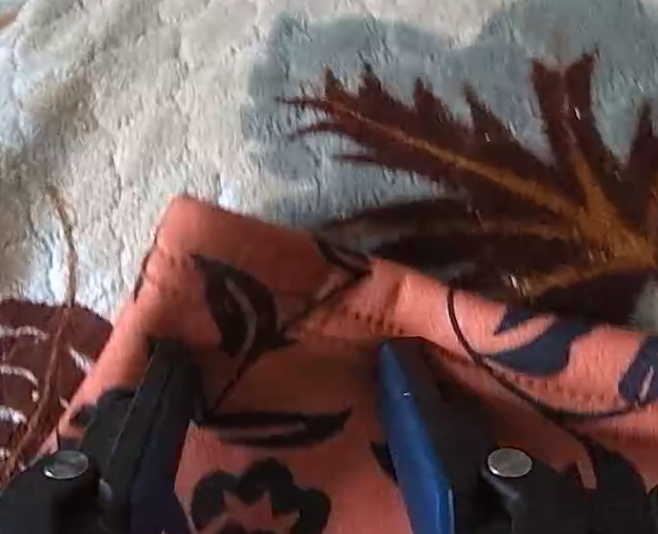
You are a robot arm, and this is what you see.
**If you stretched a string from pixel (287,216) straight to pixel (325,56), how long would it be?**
roughly 4.7 centimetres

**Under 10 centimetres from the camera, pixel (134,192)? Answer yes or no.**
no

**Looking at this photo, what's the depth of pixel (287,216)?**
Close to 14.1 centimetres.

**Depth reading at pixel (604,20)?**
Around 12.3 centimetres.

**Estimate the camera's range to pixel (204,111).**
Depth: 16.3 centimetres.

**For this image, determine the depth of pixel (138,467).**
I'd estimate 8.1 centimetres.

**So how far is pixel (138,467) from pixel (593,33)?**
roughly 13.3 centimetres

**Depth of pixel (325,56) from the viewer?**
About 15.2 centimetres from the camera.

